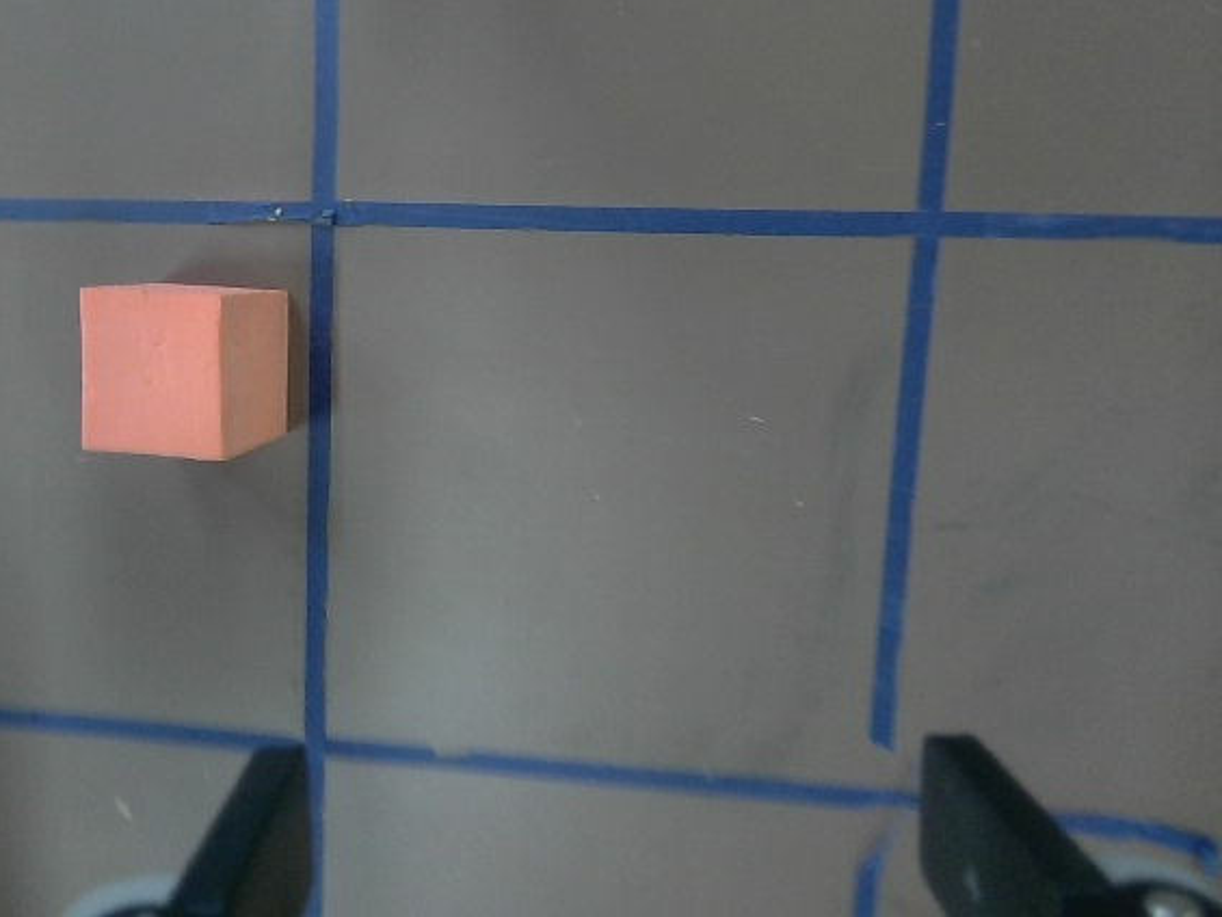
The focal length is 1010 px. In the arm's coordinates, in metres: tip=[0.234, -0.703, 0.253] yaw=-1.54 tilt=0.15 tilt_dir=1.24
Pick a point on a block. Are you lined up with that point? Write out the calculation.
Block: pixel (187, 364)
Where the gripper would land: (655, 508)
Gap right in the image ≈ -0.167 m
Gap up in the image ≈ 0.064 m
Image right, in the arm's axes = (cos(yaw), sin(yaw)) = (cos(-1.54), sin(-1.54)) = (0.031, -1.000)
Image up, in the arm's axes = (-sin(yaw), cos(yaw)) = (1.000, 0.031)
Move = gap right × image right + gap up × image up = -0.167 × (0.031, -1.000) + 0.064 × (1.000, 0.031) = (0.059, 0.169) m
Goal = tip + move = (0.234, -0.703) + (0.059, 0.169) = (0.293, -0.534) m
Length of the move = √(0.059² + 0.169²) = 0.179 m
Lined up (within 0.02 m)? 0.179 ≥ 0.02, so no
